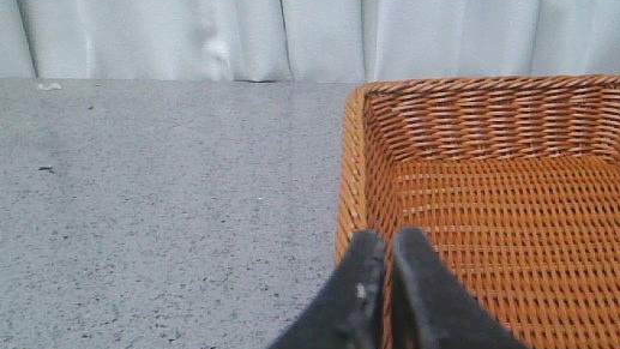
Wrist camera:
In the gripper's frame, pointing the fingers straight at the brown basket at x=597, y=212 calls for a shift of 146 millimeters to the right and 117 millimeters down.
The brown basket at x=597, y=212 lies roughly 314 millimeters from the fingertips.
